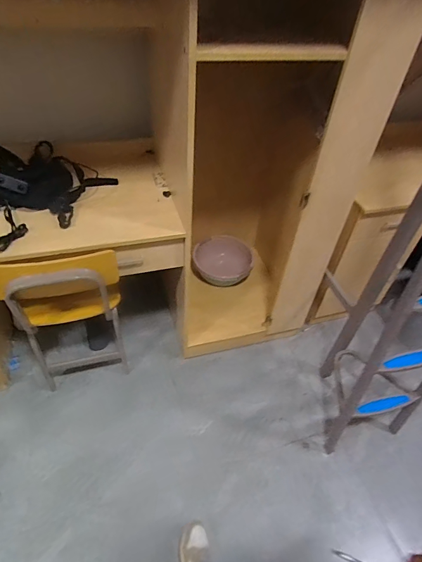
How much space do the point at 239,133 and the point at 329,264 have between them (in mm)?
803

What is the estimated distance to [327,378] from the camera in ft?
5.050

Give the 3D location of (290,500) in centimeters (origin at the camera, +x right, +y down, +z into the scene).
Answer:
(28.3, 78.4, 126.1)

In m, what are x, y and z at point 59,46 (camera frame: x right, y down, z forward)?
(-0.556, -0.860, 1.296)

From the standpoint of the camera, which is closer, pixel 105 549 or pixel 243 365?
pixel 105 549

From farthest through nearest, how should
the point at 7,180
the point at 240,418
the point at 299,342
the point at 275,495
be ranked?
the point at 299,342 → the point at 240,418 → the point at 275,495 → the point at 7,180

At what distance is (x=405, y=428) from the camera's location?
4.721 feet

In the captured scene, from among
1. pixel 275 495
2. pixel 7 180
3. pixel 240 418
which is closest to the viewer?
pixel 7 180

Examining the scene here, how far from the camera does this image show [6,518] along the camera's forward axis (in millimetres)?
1166

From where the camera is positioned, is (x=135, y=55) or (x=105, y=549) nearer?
(x=105, y=549)

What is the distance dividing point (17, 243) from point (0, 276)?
103mm

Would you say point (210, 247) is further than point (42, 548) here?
Yes

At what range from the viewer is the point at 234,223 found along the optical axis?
2.035m

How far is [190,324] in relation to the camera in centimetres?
155.8

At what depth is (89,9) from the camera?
1.215 metres

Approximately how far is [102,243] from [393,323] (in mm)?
1447

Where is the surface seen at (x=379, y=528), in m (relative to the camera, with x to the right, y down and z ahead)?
(0.577, 0.847, 1.209)

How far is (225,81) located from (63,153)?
0.796 m

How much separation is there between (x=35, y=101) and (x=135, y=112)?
39.0cm

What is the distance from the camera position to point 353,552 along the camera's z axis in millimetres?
1157

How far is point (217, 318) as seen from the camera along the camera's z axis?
5.331ft

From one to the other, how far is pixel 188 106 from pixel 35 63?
0.844m

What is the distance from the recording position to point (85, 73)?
1364 mm
